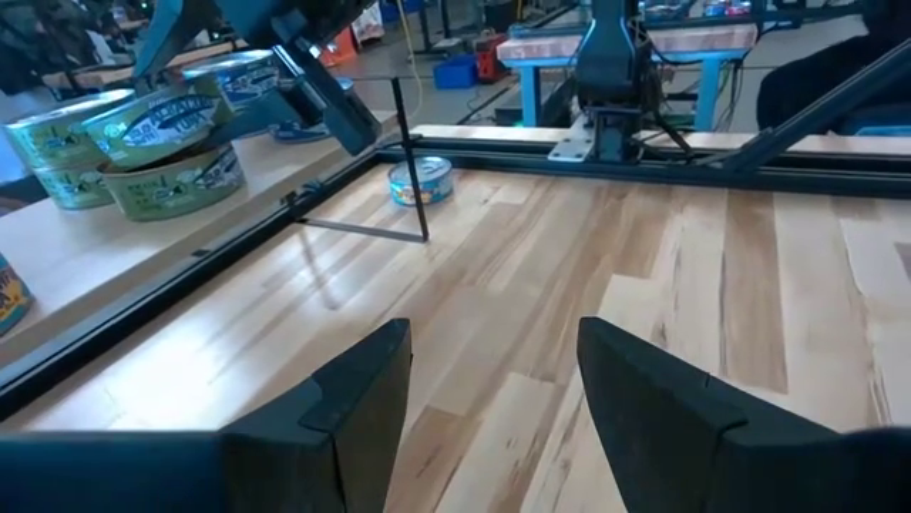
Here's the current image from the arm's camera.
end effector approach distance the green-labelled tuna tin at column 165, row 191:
184 millimetres
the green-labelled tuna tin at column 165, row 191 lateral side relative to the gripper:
left
